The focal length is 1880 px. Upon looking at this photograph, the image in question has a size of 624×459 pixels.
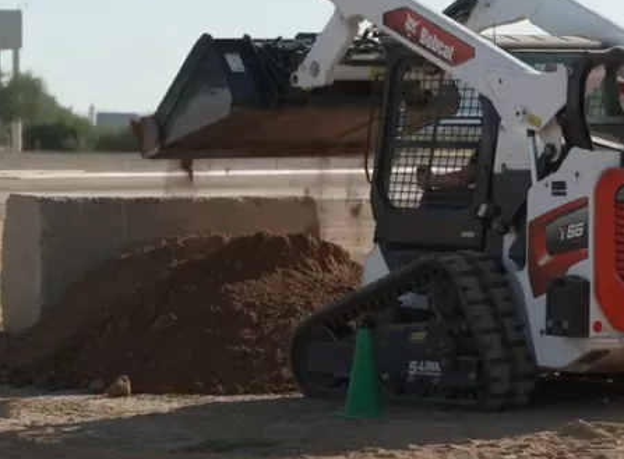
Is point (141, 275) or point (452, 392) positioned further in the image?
point (141, 275)

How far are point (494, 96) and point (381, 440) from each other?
2266mm

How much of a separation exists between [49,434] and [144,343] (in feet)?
9.07

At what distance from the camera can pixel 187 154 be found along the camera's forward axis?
13.6 metres

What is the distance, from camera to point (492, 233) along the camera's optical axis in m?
11.8

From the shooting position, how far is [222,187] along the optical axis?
28.3m

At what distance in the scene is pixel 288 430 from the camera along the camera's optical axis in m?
11.2

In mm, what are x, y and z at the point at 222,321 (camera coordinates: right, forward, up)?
(-652, 13773, -673)

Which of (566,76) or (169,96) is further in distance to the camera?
(169,96)

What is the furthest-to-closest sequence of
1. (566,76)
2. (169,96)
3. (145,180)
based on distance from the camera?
(145,180)
(169,96)
(566,76)

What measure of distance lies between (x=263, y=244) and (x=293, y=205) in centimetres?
125

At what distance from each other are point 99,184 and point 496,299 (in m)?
38.1

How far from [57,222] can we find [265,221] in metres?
1.83

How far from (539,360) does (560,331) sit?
36cm

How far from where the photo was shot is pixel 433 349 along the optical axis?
11.7 m

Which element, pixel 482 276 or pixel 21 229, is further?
pixel 21 229

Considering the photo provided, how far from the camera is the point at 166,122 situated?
13.3 meters

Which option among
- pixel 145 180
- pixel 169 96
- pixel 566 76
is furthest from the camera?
pixel 145 180

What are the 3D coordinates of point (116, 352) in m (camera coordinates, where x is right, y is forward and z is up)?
(-1.43, 13.86, -0.90)

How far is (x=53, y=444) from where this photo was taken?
10.7 metres

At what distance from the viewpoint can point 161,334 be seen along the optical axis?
13.8 metres

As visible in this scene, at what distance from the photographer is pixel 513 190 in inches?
457

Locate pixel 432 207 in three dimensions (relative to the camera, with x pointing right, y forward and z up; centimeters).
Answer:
(78, 1225, 15)
